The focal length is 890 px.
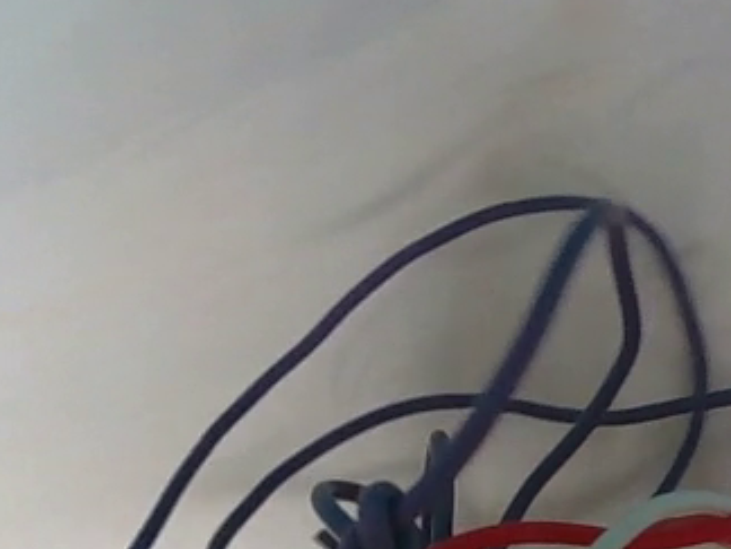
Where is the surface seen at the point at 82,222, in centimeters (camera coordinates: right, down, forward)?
(-4.0, -0.7, 12.9)

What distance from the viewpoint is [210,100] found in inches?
4.84

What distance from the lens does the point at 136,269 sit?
0.418 ft

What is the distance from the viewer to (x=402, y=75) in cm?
11.7

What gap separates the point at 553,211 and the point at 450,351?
0.023 meters

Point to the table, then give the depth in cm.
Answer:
[48,77], 12.8 cm

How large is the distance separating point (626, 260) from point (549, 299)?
11 millimetres

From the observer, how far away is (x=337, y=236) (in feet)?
0.395

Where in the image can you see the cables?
[375, 534]

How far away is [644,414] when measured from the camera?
112 millimetres

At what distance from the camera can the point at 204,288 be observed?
125 mm

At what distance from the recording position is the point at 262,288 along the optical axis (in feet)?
0.405

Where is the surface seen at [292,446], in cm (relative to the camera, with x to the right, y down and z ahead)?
(-1.0, 2.4, 12.4)

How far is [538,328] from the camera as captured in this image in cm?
11.5

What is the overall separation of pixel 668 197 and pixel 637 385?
0.079 feet
